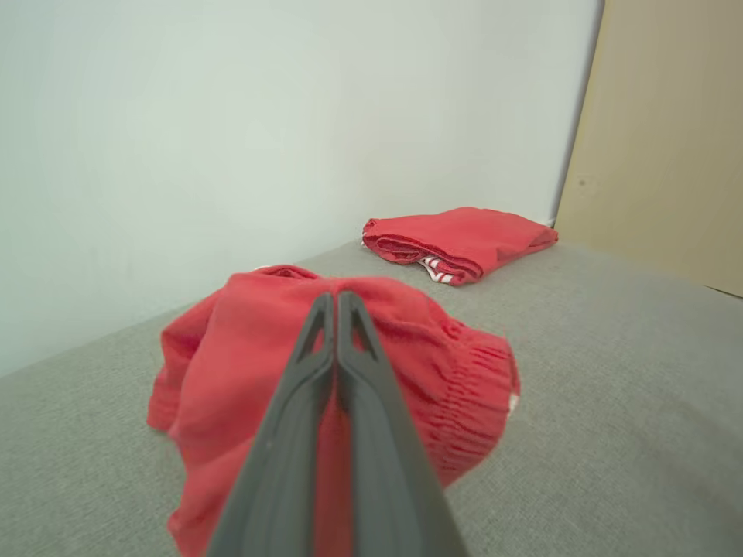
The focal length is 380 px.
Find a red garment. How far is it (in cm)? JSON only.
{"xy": [465, 240], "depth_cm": 43.4}
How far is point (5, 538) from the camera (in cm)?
17.4
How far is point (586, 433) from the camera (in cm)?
24.1
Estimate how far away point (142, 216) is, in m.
0.486
